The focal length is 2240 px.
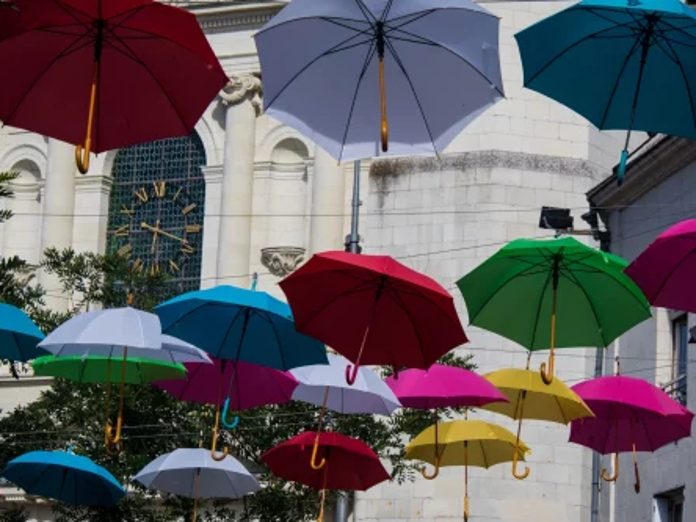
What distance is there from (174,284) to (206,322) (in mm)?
17130

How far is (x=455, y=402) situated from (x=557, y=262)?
9.46 ft

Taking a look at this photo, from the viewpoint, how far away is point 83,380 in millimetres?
26213

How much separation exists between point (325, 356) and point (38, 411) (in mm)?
9677

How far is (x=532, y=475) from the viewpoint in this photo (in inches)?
1536

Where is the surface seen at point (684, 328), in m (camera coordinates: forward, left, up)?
(32.95, -4.95, -0.99)

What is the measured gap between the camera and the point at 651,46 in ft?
65.3

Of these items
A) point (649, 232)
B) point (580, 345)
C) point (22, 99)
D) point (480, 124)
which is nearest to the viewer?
point (22, 99)

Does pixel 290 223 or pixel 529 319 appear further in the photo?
pixel 290 223

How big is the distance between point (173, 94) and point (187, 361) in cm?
631

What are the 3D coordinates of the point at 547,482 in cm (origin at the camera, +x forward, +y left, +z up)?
(3897, -347, -384)

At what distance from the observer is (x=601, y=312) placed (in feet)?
74.8

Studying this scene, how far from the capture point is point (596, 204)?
122ft

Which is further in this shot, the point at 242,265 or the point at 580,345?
the point at 242,265

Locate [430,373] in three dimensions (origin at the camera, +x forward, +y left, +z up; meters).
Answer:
(25.51, -0.94, -1.28)

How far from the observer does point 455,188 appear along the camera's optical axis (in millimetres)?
40650

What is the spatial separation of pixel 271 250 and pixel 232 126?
265 centimetres

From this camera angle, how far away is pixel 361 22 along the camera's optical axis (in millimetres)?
19410

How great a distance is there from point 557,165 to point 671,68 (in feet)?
68.0

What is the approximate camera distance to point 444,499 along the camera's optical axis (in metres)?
39.0

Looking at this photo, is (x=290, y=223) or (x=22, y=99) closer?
(x=22, y=99)

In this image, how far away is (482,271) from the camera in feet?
75.4

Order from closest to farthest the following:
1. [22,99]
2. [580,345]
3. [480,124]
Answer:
[22,99], [580,345], [480,124]
